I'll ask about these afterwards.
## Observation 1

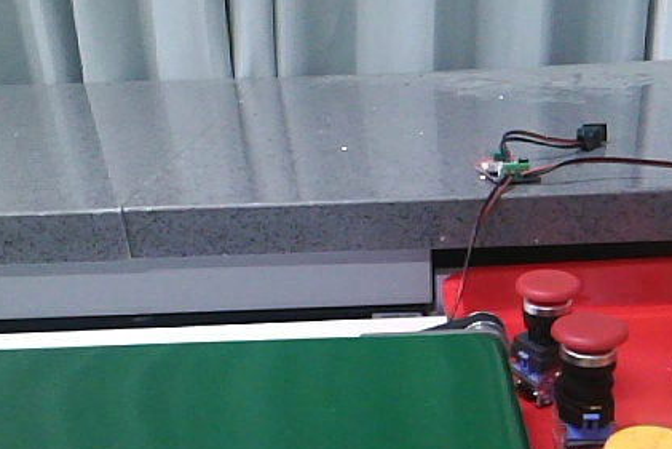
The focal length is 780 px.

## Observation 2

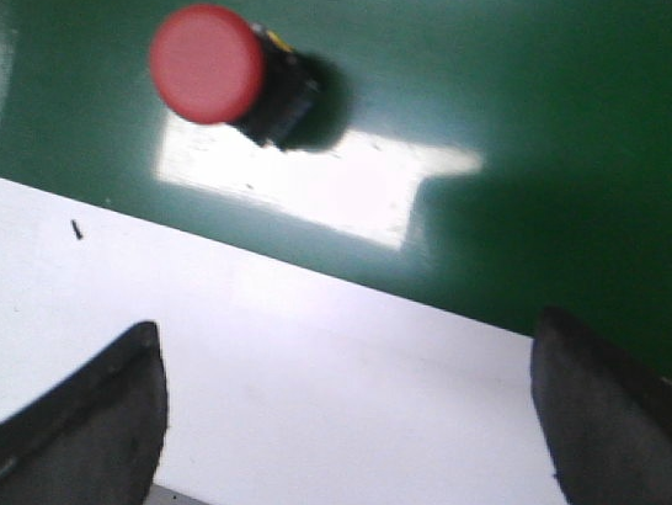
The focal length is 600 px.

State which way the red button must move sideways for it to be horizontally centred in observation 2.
right
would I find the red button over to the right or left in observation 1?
right
